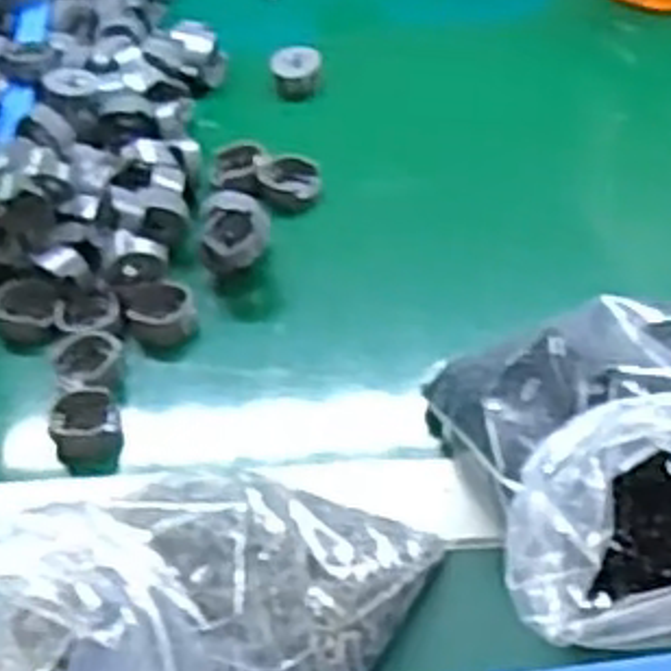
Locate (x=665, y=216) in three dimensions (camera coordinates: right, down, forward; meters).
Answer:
(0.207, -0.074, 0.814)

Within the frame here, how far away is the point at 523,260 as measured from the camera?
84.0 cm

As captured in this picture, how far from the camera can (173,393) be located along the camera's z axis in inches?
21.01

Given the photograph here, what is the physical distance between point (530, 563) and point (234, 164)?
29.9 cm

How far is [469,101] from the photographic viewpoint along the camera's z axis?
809 millimetres

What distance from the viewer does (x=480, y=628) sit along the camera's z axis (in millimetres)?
436

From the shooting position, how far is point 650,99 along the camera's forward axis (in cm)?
78.6

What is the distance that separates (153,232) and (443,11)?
0.962ft

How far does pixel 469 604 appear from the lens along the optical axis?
440 millimetres

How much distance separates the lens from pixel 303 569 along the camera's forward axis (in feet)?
1.34

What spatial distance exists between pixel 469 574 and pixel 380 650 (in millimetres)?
50

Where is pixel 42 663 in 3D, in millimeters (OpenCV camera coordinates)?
(-93, 104, 417)

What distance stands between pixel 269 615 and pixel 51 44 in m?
0.39

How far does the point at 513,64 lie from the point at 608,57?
58 millimetres

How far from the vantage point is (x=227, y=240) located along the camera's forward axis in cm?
57.0

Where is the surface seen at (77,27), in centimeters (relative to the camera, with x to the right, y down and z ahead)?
(-13.8, -16.6, 71.2)

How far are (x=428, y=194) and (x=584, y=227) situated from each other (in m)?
0.10

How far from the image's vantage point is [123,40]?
697 mm
